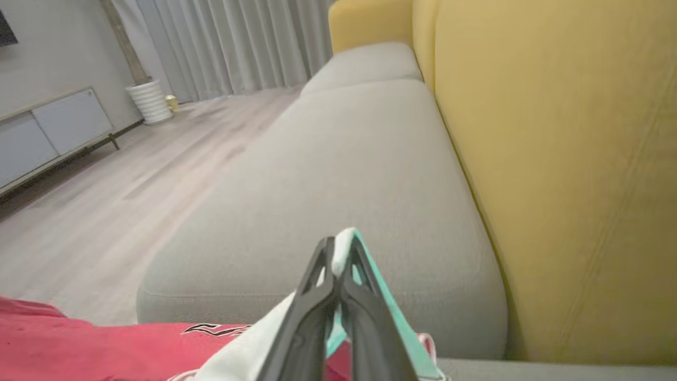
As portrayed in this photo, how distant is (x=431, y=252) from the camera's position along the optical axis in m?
0.415

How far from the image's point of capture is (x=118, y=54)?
3080 millimetres

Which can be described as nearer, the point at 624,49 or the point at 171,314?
the point at 624,49

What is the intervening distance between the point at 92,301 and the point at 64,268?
0.339 metres

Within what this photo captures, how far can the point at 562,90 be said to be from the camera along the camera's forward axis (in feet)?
0.988

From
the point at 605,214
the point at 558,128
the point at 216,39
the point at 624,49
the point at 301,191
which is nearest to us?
the point at 624,49

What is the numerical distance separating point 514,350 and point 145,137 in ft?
10.393

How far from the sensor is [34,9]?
236.4cm

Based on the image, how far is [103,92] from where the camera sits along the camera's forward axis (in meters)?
2.873

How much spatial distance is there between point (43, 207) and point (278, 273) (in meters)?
2.134

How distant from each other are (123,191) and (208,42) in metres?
2.419

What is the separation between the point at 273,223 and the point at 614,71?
1.448 ft

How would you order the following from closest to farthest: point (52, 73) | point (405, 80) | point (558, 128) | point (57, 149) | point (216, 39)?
1. point (558, 128)
2. point (405, 80)
3. point (57, 149)
4. point (52, 73)
5. point (216, 39)

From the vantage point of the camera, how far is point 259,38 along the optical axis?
11.369 feet

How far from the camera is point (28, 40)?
230.3 cm

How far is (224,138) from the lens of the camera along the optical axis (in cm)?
232.2

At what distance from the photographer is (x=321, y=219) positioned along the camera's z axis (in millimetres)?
495

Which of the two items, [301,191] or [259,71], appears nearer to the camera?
[301,191]

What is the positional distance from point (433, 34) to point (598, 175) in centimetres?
121.1

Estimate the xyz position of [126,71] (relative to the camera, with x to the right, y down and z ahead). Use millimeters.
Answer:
(-2112, -1179, 3148)

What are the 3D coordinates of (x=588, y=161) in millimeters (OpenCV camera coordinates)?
(214, -25, 267)

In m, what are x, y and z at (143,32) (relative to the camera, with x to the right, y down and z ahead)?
(-2.132, -1.722, 3.491)

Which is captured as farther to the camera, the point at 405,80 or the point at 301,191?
the point at 405,80
